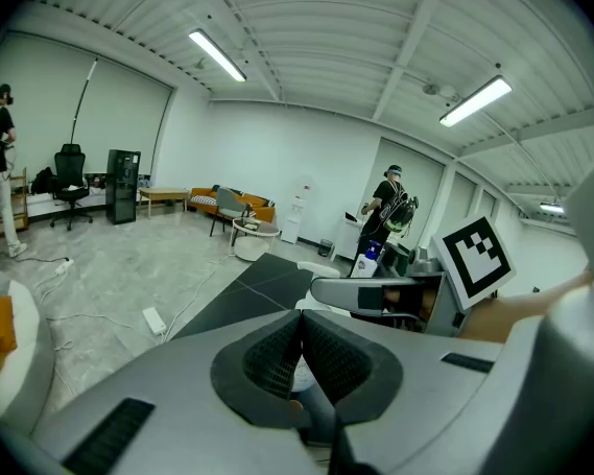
Prompt: camera-to-point (438, 172) minus camera-to-point (155, 244)? A rough figure will do. Don't use digits.
Response: one hundred three centimetres

Prompt: How far does point (347, 149) lie from the point of view of this shot? A rough figure will do. Don't use digits.
Response: two hundred eighty-three centimetres

Prompt: Checking: how far is point (190, 269) from my camera right now? A rough figure will do. Don't use digits.
Response: one hundred forty-nine centimetres

Prompt: Distance of point (393, 115) from the lens? A rough figure will do. Don't use digits.
Response: two hundred thirty-one centimetres

Prompt: How far are point (217, 219) and point (190, 269) from each other? A rough figure will do. Don't use digits.
Response: one hundred eighty-eight centimetres

Prompt: Estimate the distance between the camera and point (236, 177). A rough figure will do. Don't use digits.
Response: three hundred thirty-six centimetres

